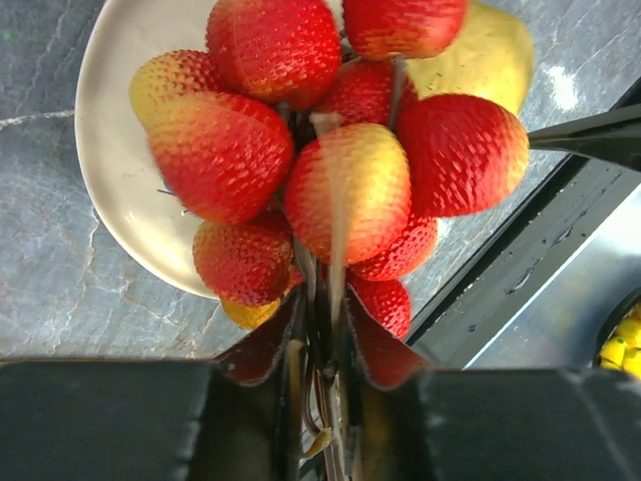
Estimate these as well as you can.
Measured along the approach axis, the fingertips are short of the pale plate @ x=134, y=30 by 91 millimeters.
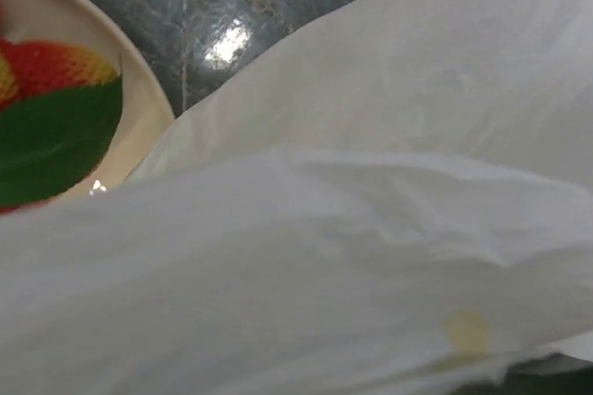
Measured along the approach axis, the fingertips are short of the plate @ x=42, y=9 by 113 millimeters.
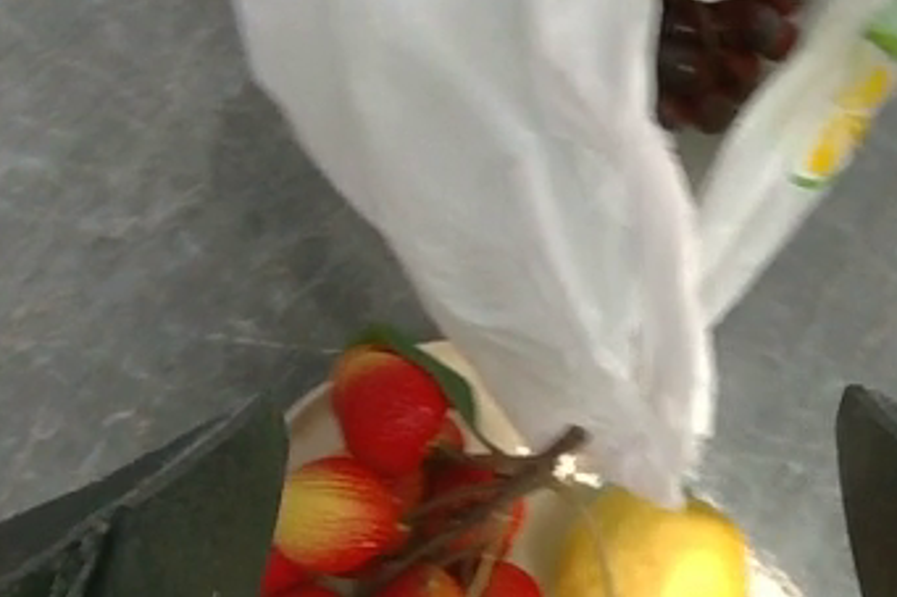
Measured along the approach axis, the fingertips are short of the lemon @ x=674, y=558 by 81 millimeters.
